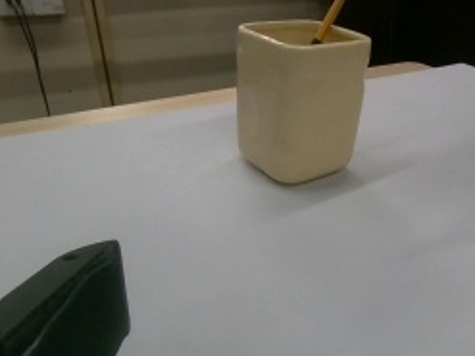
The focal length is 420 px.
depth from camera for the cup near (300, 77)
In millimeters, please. roughly 284 mm
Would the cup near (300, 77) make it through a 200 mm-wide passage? yes
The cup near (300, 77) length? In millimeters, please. roughly 138 mm
